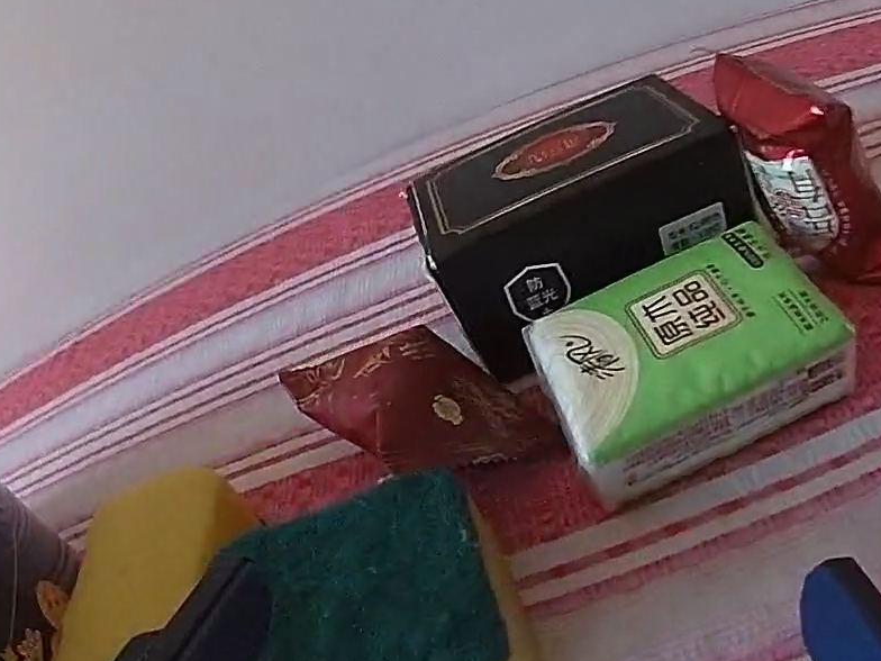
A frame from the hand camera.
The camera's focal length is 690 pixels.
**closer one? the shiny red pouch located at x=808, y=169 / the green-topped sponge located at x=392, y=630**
green-topped sponge

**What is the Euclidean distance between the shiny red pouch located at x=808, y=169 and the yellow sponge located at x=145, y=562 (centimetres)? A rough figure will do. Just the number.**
20

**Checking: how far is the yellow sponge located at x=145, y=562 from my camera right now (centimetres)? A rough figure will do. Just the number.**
15

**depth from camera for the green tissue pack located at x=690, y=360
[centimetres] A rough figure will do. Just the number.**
15

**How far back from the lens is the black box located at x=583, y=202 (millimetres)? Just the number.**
176

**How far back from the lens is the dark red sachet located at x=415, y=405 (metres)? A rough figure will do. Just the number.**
0.16

